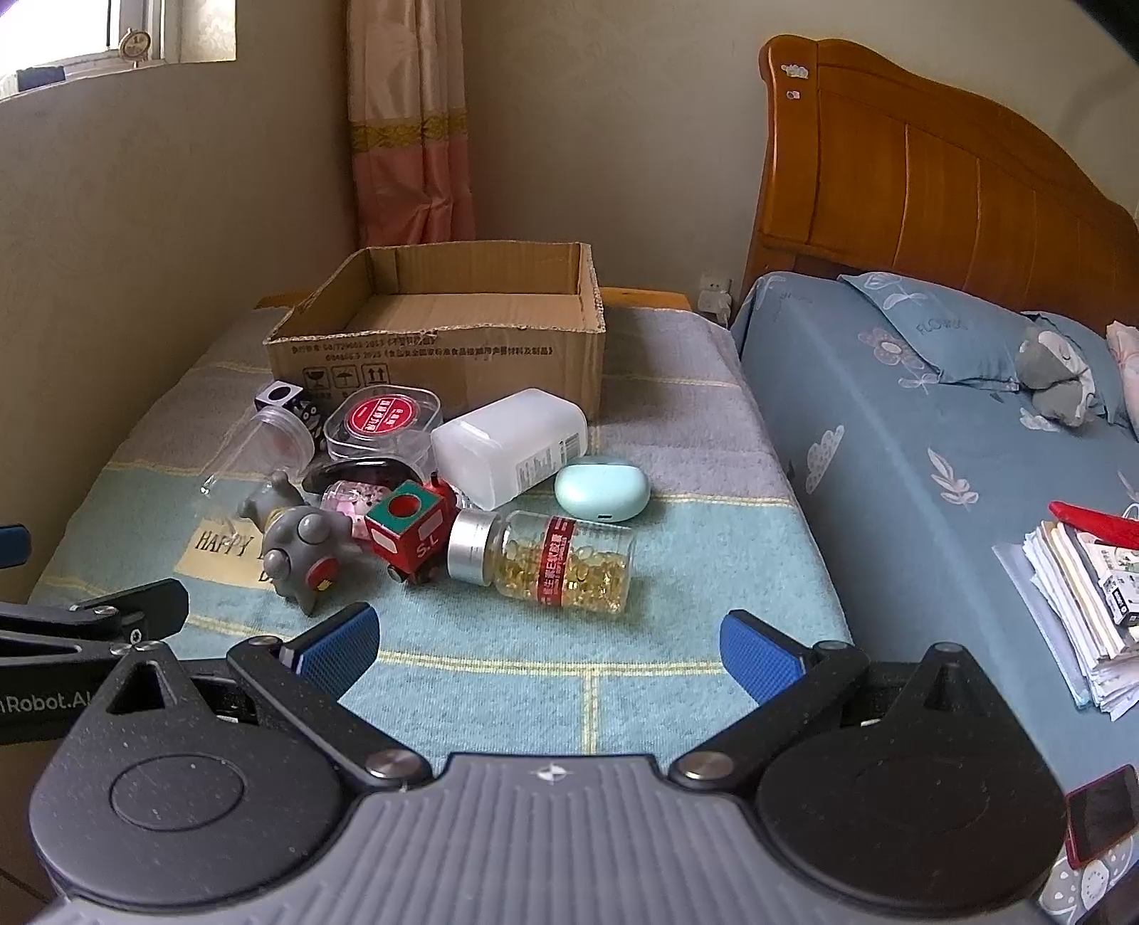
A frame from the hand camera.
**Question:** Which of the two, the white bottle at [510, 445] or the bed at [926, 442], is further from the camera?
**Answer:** Between the white bottle at [510, 445] and the bed at [926, 442], the object deeper in the scene is the bed.

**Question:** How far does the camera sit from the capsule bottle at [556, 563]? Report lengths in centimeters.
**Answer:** Measured from the camera, the capsule bottle at [556, 563] is 25.6 centimeters away.

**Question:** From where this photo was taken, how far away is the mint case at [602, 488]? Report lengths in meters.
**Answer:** Relative to the camera, the mint case at [602, 488] sits at a depth of 0.324 meters.

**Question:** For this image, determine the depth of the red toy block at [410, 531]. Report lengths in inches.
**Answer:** Measured from the camera, the red toy block at [410, 531] is 10.2 inches away.

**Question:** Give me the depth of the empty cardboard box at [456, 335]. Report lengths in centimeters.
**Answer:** The empty cardboard box at [456, 335] has a depth from the camera of 35.0 centimeters.

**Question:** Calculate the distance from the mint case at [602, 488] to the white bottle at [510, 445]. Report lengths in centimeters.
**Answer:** In the real scene, the mint case at [602, 488] and the white bottle at [510, 445] are separated by 6.2 centimeters, point to point.

